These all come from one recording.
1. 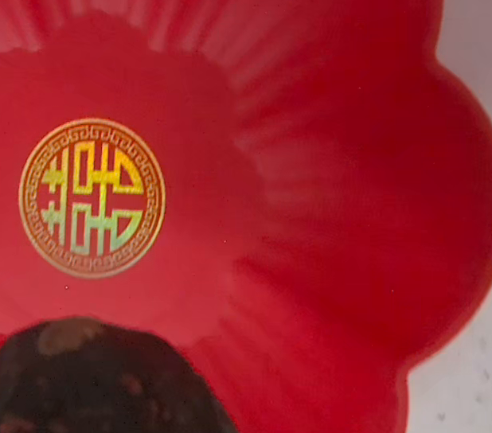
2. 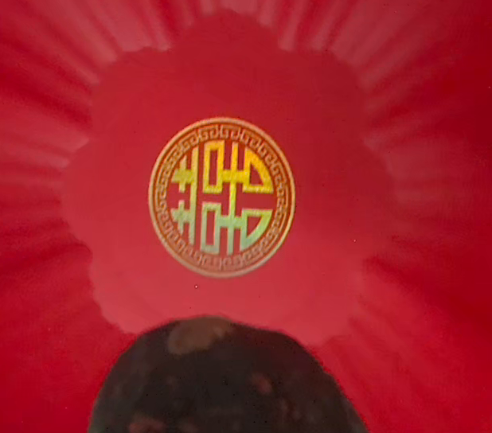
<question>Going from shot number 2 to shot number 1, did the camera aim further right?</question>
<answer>yes</answer>
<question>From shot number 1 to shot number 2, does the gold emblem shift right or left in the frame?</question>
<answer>right</answer>
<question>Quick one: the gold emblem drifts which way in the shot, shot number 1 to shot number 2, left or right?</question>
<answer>right</answer>
